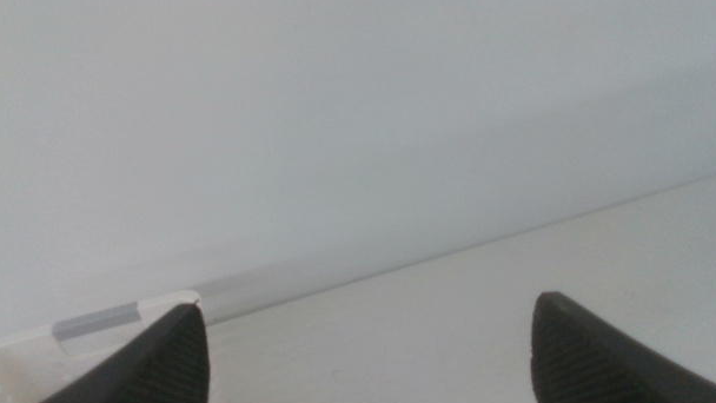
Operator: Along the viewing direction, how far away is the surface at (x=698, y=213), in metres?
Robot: 0.696 m
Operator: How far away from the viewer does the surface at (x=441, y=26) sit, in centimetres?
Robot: 52.5 cm
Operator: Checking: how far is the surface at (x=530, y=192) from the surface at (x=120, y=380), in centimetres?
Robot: 65.7 cm
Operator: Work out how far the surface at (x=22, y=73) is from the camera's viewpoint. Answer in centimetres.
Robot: 44.9 cm
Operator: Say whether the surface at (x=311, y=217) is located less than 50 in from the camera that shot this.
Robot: yep
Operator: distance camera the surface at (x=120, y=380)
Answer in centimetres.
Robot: 8.4 cm
